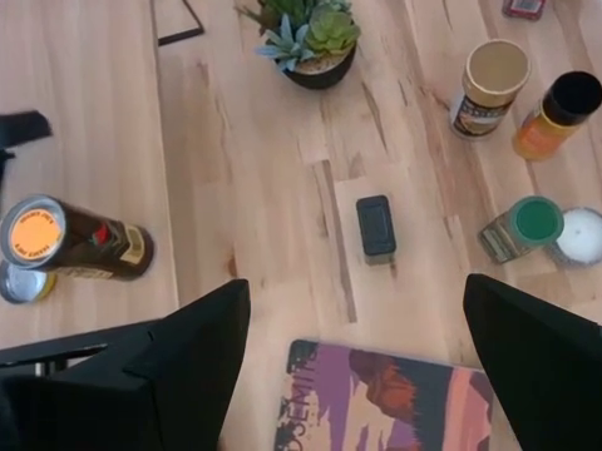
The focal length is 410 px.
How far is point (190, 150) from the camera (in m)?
0.526
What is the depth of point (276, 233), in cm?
48.8
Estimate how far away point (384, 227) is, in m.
0.389
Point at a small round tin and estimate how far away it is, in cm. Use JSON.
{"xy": [24, 283], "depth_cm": 34.6}
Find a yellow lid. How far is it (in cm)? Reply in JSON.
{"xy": [35, 233], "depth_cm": 25.0}
